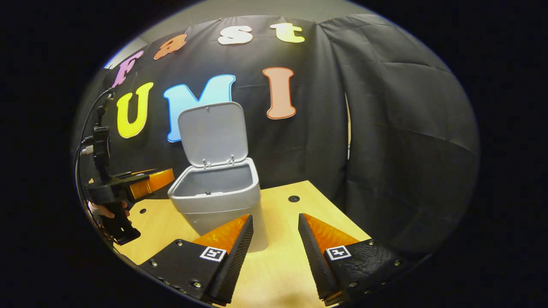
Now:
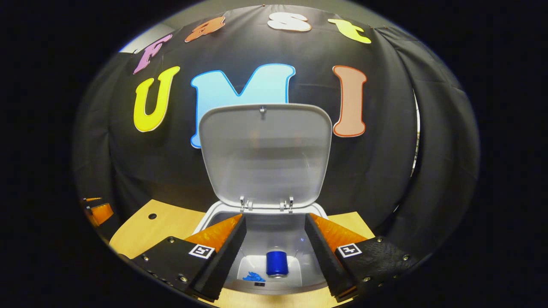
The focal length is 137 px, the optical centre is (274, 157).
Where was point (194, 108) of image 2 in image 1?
[167, 115]
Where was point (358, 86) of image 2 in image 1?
[285, 80]
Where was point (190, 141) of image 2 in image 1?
[166, 140]
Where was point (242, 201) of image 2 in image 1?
[204, 162]
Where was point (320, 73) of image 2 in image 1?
[254, 76]
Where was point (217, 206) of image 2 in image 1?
[189, 169]
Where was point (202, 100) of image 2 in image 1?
[173, 108]
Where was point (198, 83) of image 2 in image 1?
[169, 95]
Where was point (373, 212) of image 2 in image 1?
[323, 180]
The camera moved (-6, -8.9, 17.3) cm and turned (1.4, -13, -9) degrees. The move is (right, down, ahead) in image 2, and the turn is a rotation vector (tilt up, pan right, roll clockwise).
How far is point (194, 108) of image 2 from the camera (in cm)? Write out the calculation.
Same point in image 1: (167, 115)
Lens distortion: too large to triangulate
Estimated depth ≈ 37.7 cm
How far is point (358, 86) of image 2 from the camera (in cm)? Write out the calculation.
Same point in image 1: (285, 80)
Lens distortion: too large to triangulate
Estimated depth ≈ 35.9 cm
